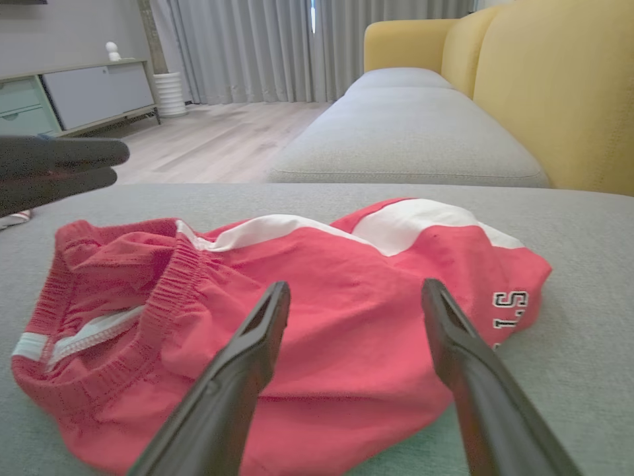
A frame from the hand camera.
Which is the more distant of the spot at pixel (405, 411) and the spot at pixel (619, 153)?
The spot at pixel (619, 153).
In this image, which is closer: the spot at pixel (88, 317) or the spot at pixel (483, 51)?
The spot at pixel (88, 317).
Give me the range from the camera to the spot at pixel (126, 372).
182 mm.
In this picture, how far from the camera is the spot at pixel (575, 247)?
266 mm.
